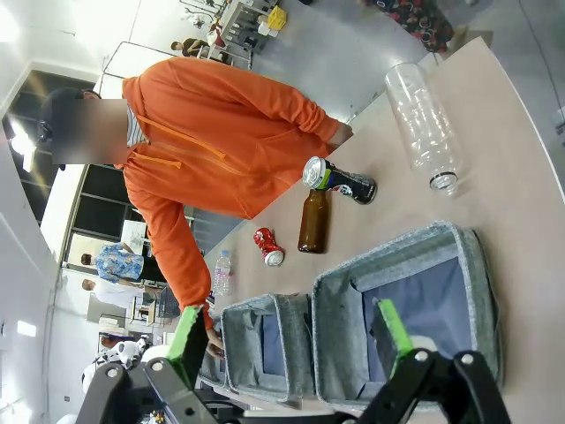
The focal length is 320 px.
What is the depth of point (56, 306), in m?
4.743
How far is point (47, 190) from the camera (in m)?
4.682
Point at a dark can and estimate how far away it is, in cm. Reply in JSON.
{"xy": [320, 176], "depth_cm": 51.8}
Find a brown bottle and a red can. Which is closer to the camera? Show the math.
Brown bottle: pixel (316, 207), depth ≈ 67.3 cm
Red can: pixel (274, 255), depth ≈ 81.4 cm
Depths: 67.3 < 81.4
Answer: brown bottle
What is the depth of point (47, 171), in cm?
470.8
